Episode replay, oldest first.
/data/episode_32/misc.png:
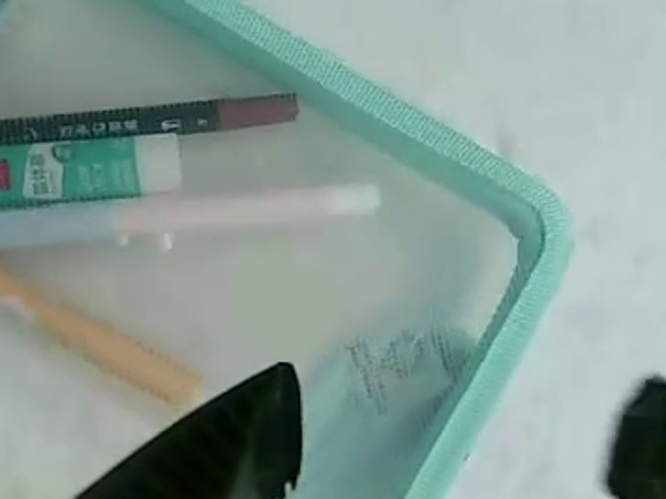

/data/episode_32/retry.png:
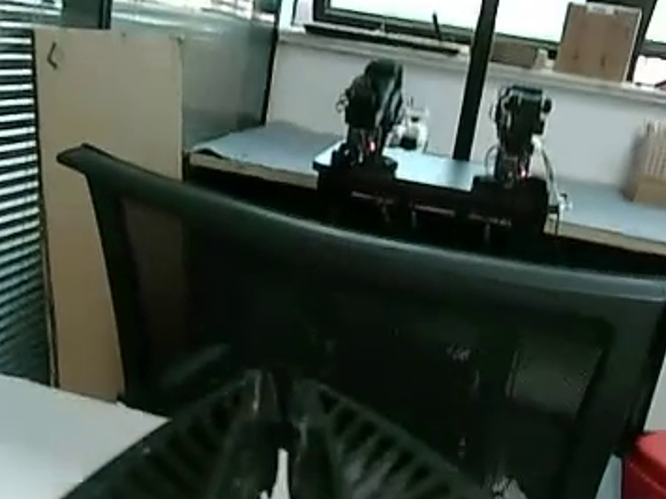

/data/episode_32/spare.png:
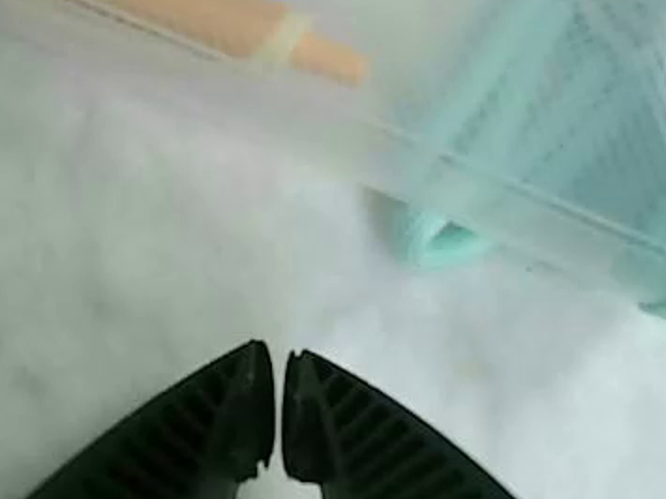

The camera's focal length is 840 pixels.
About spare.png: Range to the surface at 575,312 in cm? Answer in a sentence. Measured from the camera, the surface at 575,312 is 18.9 centimetres away.
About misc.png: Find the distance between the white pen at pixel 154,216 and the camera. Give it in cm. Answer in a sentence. From where the picture was taken, the white pen at pixel 154,216 is about 28.5 centimetres away.
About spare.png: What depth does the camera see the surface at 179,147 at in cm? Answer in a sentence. The estimated depth of the surface at 179,147 from the camera is 18.7 centimetres.
